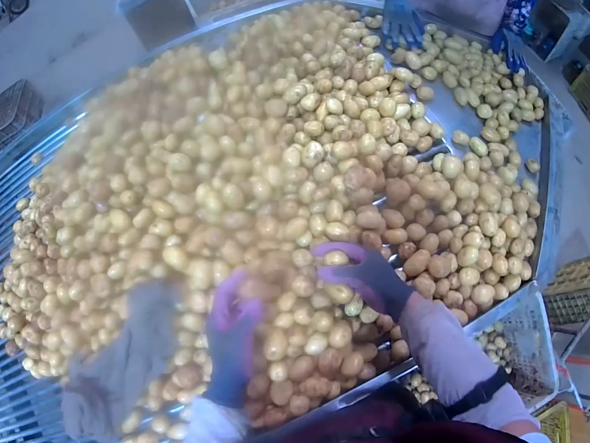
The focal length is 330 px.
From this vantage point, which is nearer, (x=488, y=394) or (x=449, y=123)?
(x=488, y=394)

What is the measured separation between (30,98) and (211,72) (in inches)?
54.47

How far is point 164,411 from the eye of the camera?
0.508m

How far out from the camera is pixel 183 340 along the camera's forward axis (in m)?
0.536

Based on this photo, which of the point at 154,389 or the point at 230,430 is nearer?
the point at 230,430

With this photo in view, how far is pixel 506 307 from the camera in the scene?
1.712 ft

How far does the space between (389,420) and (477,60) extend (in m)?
0.938

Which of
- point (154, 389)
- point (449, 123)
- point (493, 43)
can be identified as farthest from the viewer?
point (493, 43)

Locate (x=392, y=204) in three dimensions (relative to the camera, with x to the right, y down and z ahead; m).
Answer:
(0.189, -0.036, 0.629)

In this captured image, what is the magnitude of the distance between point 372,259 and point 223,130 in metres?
0.391

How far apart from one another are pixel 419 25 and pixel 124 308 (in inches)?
38.96

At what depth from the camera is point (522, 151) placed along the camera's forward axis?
695 millimetres

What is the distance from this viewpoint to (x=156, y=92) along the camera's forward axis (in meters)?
0.642

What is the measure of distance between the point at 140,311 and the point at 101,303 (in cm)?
10.7

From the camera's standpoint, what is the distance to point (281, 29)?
0.714 m

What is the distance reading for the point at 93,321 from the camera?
1.836 feet

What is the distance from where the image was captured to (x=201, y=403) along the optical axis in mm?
350

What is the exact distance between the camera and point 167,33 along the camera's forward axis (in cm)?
126.5

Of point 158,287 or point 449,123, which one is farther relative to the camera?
point 449,123

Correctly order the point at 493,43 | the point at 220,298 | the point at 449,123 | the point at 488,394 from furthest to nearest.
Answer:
the point at 493,43 > the point at 449,123 > the point at 220,298 > the point at 488,394

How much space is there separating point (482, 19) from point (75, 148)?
1154mm

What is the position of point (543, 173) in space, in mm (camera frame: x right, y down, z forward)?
(612, -135, 644)

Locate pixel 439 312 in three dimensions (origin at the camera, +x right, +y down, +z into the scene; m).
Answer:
(0.195, 0.117, 0.402)
